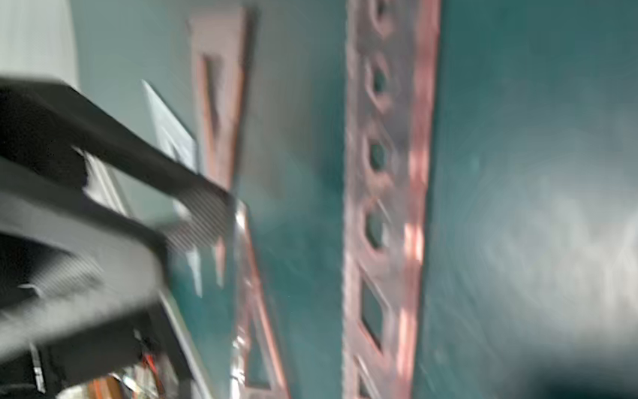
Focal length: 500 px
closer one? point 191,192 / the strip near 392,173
the strip near 392,173
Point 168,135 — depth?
29.9 cm, roughly.
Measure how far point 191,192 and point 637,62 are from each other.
13.5 cm or so.
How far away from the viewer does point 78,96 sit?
Roughly 18.3 cm.
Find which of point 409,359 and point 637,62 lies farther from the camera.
Point 409,359, it's more distant.
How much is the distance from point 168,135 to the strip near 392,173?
approx 20.4 cm
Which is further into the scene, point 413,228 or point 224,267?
It's point 224,267.
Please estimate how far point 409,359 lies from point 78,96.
That's roughly 13.6 cm.
